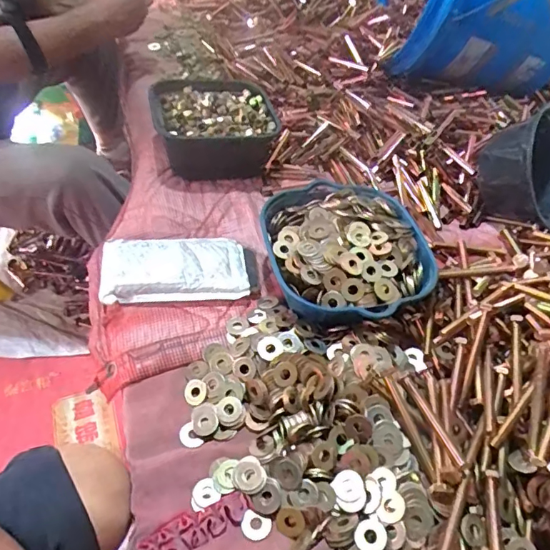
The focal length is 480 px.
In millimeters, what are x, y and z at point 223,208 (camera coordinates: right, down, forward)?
(-69, -88, 642)

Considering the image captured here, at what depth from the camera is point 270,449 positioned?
0.443m

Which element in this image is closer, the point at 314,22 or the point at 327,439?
the point at 327,439

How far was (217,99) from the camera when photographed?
68.0 cm

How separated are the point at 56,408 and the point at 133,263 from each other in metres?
0.537

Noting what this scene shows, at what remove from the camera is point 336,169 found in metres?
0.740

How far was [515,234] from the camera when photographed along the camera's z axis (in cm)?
67.8

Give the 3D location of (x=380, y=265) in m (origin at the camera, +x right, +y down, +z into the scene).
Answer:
(0.115, -0.010, 0.522)

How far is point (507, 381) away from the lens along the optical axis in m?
0.465

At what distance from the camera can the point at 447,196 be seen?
71.7cm

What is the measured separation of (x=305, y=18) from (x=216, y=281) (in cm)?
71.9

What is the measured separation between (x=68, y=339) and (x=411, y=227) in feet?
2.497

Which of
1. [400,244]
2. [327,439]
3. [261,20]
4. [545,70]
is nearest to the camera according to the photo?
[327,439]

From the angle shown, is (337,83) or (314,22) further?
(314,22)

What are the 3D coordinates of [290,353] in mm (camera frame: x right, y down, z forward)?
(15, 78, 479)

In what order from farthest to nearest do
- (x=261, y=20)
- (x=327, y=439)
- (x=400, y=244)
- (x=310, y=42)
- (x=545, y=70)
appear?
(x=261, y=20) → (x=310, y=42) → (x=545, y=70) → (x=400, y=244) → (x=327, y=439)

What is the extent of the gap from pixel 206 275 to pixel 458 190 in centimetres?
41.5

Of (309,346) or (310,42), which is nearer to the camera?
(309,346)

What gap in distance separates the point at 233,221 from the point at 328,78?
0.373 m

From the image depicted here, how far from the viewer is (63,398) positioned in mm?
929

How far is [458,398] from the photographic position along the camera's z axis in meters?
0.466

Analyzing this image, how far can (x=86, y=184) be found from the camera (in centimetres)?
72.6

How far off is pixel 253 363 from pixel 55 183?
46.5 cm
